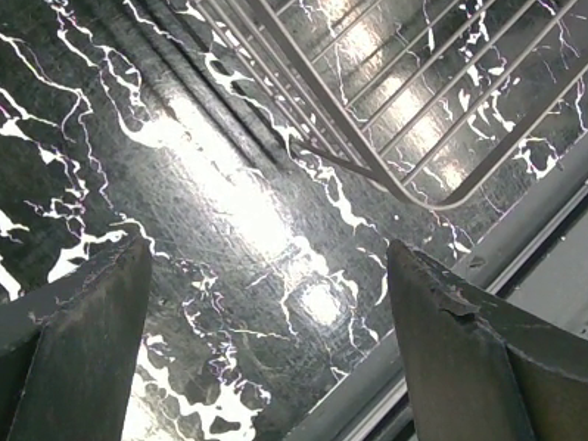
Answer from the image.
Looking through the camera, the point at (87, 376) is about 4.0 inches away.
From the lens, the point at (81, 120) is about 10.8 inches away.
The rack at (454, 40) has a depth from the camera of 13.9 inches.
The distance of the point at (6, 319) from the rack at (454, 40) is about 12.8 inches.
